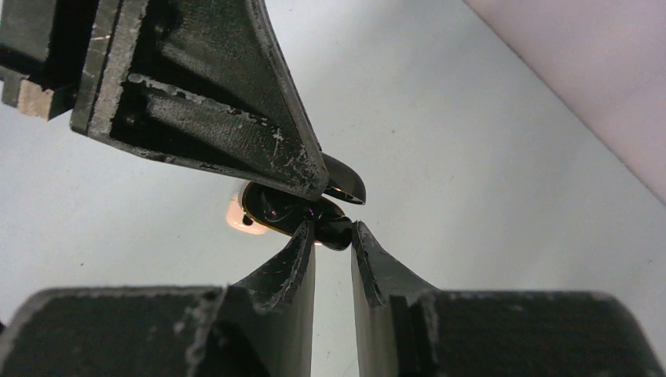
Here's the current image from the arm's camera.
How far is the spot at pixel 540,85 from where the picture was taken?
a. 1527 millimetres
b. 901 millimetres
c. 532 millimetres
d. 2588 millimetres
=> c
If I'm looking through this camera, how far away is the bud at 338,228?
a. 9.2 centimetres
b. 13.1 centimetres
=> b
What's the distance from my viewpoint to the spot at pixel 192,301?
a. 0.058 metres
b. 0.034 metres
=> b
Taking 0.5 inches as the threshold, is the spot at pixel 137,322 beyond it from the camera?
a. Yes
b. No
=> a
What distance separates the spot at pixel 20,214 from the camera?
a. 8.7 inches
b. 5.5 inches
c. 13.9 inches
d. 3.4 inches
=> c
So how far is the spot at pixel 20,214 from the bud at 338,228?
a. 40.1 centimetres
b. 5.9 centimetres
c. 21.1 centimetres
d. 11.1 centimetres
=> a
